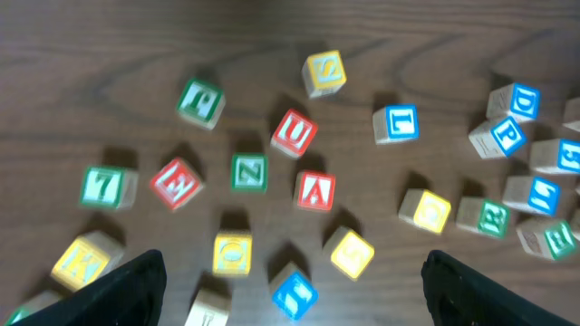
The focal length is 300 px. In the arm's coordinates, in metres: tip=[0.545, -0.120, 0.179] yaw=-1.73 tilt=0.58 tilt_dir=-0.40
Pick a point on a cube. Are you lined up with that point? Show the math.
Cube: pixel (293, 291)
Spot straight below the gripper: (260, 218)
Gap right in the picture ≈ 0.026 m
Gap up in the picture ≈ -0.057 m
Picture right, in the arm's axes = (cos(yaw), sin(yaw)) = (cos(-1.73), sin(-1.73)) = (-0.159, -0.987)
Picture up, in the arm's axes = (-sin(yaw), cos(yaw)) = (0.987, -0.159)
Move = gap right · picture right + gap up · picture up = 0.026 · (-0.159, -0.987) + (-0.057) · (0.987, -0.159) = (-0.060, -0.017) m
Target = tip + move = (0.545, -0.120) + (-0.060, -0.017) = (0.485, -0.137) m
Distance to move = √((-0.060)² + (-0.017)²) = 0.062 m
Lined up (within 0.02 m)? 0.062 ≥ 0.02, so no
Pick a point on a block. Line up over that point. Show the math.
Block: pixel (423, 211)
Spot straight below the gripper: (260, 218)
Gap right in the picture ≈ 0.144 m
Gap up in the picture ≈ 0.009 m
Picture right, in the arm's axes = (cos(yaw), sin(yaw)) = (cos(-1.73), sin(-1.73)) = (-0.159, -0.987)
Picture up, in the arm's axes = (-sin(yaw), cos(yaw)) = (0.987, -0.159)
Move = gap right · picture right + gap up · picture up = 0.144 · (-0.159, -0.987) + 0.009 · (0.987, -0.159) = (-0.014, -0.144) m
Target = tip + move = (0.545, -0.120) + (-0.014, -0.144) = (0.531, -0.264) m
Distance to move = √((-0.014)² + (-0.144)²) = 0.145 m
Lined up before moving (within 0.02 m)? 0.145 ≥ 0.02, so no
